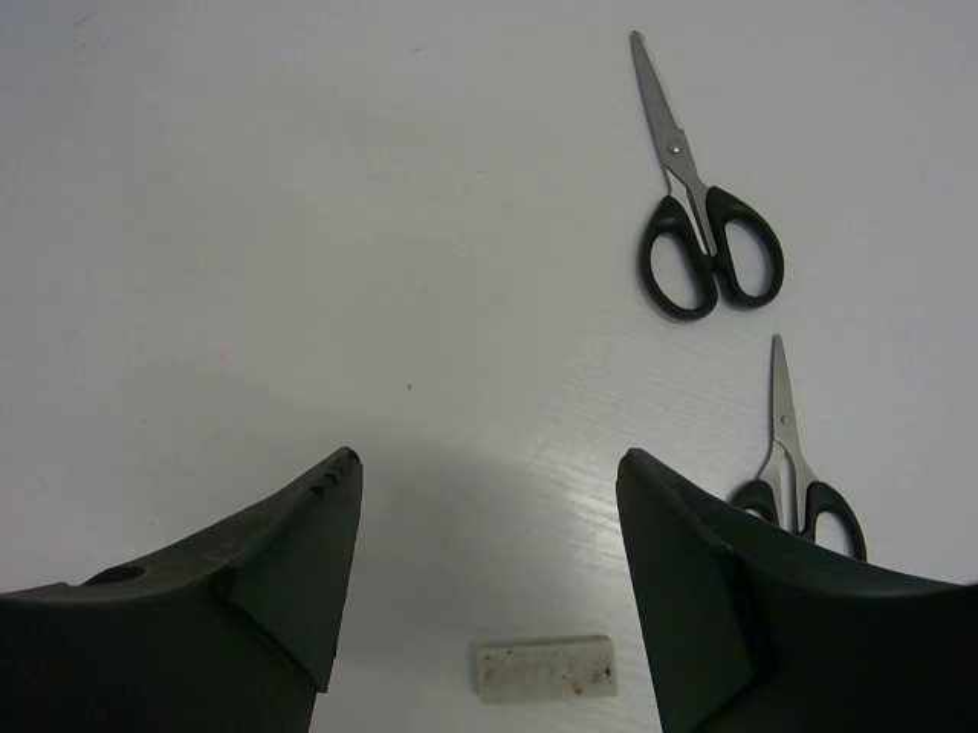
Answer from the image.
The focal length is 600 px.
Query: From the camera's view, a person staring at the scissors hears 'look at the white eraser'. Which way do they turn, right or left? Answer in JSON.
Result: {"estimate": "left"}
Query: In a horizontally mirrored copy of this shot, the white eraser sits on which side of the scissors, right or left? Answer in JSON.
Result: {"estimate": "right"}
